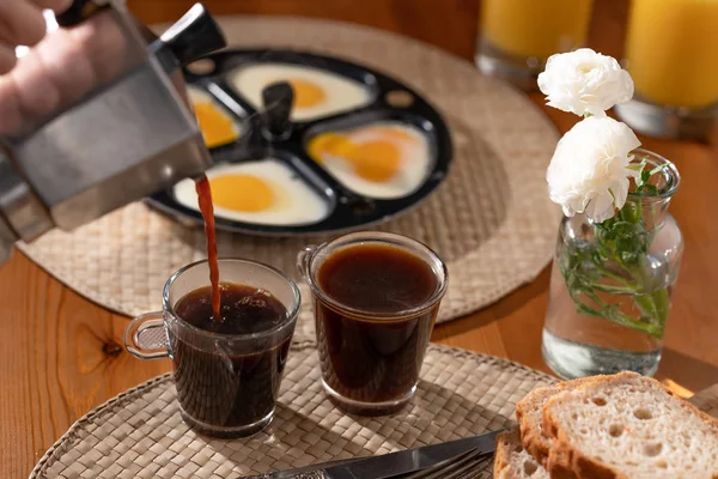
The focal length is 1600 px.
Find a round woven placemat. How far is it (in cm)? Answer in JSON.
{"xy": [451, 223], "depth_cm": 93.5}
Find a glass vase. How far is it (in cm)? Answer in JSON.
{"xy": [614, 284], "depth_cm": 78.2}
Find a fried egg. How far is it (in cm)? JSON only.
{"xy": [257, 194], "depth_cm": 90.7}
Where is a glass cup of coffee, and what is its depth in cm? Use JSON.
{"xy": [373, 316], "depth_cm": 75.3}
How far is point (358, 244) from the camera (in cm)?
79.8
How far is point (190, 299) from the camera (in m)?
0.763
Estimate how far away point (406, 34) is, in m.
1.163
